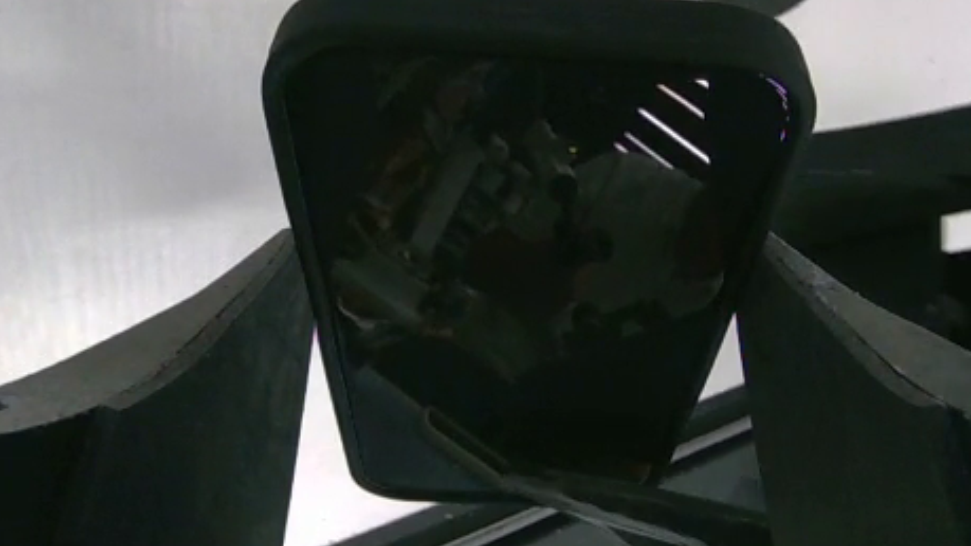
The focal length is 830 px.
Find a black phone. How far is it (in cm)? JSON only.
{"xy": [529, 178], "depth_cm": 12.5}
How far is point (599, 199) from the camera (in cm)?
12.8
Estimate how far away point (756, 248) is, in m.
0.130
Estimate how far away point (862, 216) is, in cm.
20.4
